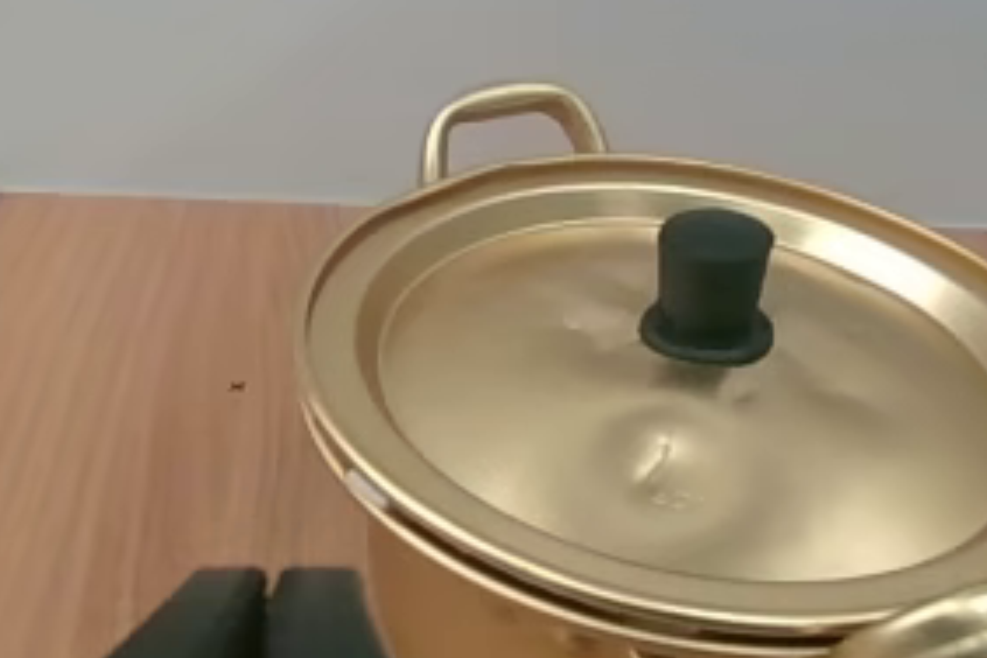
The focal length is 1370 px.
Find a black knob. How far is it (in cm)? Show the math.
Position in the image: (712, 323)
Opposite edges: (707, 211), (707, 362)
Size in pixels = 362 − 211 = 151 px
Real size ≈ 3.1 cm
Distance = focal length × real size / size in pixels = 1370 × 3.1 / 151 = 28.1 cm
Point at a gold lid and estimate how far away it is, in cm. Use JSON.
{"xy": [922, 446], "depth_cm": 26.5}
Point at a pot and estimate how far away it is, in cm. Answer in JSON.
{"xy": [719, 463], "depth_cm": 25.6}
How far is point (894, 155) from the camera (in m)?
0.488
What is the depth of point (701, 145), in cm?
48.7
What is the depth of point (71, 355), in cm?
40.7
